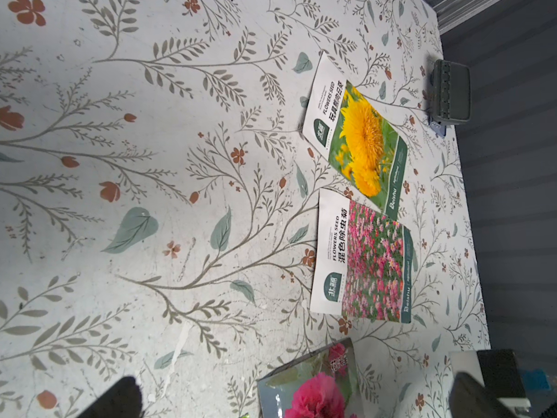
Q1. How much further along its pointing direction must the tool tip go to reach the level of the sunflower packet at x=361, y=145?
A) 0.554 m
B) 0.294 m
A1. B) 0.294 m

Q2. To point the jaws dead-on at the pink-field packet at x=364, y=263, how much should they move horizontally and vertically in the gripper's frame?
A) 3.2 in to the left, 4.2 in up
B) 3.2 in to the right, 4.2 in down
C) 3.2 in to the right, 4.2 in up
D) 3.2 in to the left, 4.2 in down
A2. B) 3.2 in to the right, 4.2 in down

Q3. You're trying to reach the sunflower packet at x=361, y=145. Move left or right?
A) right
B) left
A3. A) right

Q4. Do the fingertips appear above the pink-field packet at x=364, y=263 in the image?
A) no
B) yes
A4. A) no

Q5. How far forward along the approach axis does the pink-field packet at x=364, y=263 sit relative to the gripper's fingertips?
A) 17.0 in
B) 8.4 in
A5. B) 8.4 in

